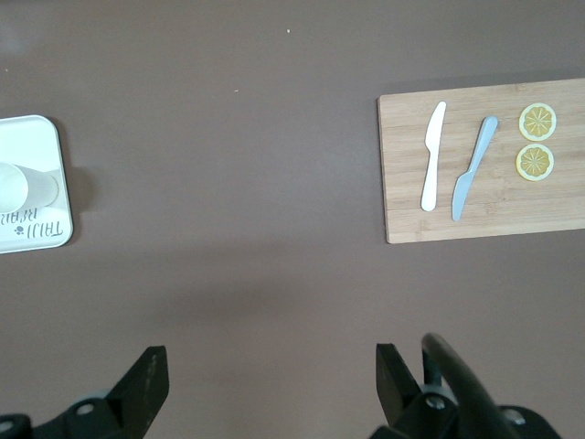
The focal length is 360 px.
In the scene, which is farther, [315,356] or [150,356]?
[315,356]

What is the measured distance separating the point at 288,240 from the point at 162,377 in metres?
0.45

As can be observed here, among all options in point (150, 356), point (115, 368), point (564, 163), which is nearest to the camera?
point (150, 356)

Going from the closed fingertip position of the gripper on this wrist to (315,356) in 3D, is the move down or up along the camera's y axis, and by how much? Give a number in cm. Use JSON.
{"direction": "down", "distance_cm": 17.1}

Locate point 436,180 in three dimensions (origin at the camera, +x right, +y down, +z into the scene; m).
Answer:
(0.227, -0.065, 0.566)

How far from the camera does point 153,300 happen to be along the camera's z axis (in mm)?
603

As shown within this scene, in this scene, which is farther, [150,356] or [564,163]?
[564,163]

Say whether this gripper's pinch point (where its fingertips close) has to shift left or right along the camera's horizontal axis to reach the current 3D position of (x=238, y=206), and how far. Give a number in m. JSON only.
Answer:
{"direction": "left", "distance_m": 0.083}

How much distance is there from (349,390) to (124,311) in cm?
41.0

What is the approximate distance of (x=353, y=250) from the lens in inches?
23.21

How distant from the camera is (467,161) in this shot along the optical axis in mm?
563

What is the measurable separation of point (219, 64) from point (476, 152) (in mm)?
436

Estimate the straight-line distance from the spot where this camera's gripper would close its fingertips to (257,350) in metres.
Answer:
0.47

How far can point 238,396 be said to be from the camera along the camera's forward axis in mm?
611

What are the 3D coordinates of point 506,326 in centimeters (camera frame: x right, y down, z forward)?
(35.9, 17.9, 59.3)

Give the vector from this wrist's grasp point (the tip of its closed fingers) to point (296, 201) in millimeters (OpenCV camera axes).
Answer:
(14, -92, 422)

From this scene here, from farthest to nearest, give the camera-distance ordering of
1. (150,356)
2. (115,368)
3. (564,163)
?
(115,368) → (564,163) → (150,356)

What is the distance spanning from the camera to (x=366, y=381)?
0.60 m

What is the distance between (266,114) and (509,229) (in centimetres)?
43.7

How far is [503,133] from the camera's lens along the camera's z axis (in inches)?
21.98

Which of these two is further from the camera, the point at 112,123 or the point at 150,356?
the point at 112,123

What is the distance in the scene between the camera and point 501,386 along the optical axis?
0.60 m

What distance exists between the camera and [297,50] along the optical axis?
1.869 ft

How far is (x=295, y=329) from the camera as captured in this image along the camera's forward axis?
1.972ft

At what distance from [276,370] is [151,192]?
37.0 centimetres

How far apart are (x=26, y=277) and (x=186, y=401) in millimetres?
351

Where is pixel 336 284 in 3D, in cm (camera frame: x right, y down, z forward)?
(7.1, 10.7, 59.4)
